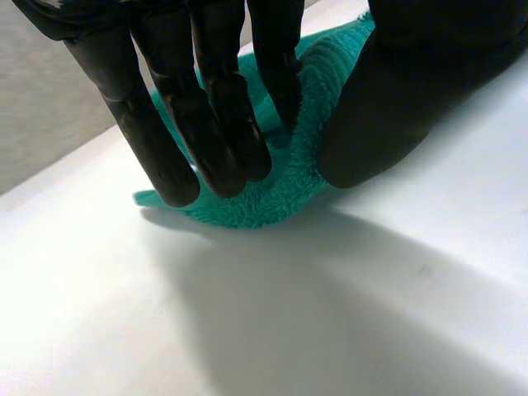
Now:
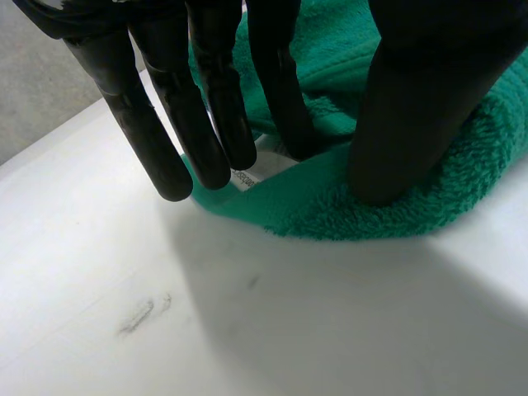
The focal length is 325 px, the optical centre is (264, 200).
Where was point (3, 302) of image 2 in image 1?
out of view
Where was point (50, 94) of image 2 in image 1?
out of view
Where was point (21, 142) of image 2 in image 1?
out of view
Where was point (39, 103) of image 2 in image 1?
out of view
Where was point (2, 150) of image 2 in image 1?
out of view
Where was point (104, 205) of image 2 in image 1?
out of view
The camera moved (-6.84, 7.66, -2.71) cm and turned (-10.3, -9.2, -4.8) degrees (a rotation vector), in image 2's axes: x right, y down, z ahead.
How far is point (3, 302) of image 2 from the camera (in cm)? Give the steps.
Match in image 1: out of view, so can't triangulate
Depth ≈ 19.8 cm
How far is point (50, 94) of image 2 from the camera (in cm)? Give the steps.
Match in image 1: out of view, so can't triangulate
Depth ≈ 56.1 cm
